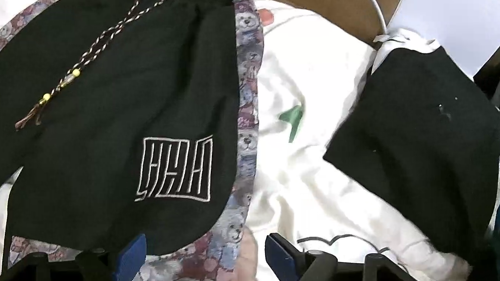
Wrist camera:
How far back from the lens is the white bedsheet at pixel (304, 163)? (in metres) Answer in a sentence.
The distance from the camera to the white bedsheet at pixel (304, 163) is 0.306 metres.
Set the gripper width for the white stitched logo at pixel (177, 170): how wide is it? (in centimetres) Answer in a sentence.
Measured across, the white stitched logo at pixel (177, 170) comes to 7.7 centimetres.
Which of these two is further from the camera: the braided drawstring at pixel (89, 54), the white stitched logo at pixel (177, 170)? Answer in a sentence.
Checking the braided drawstring at pixel (89, 54) against the white stitched logo at pixel (177, 170), the farther from the camera turns out to be the braided drawstring.
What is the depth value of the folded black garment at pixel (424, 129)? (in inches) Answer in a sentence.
Relative to the camera, the folded black garment at pixel (424, 129) sits at a depth of 10.2 inches.
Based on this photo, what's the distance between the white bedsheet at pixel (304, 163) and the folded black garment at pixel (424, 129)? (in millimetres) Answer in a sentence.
The real-world distance between the white bedsheet at pixel (304, 163) and the folded black garment at pixel (424, 129) is approximately 163 millimetres.
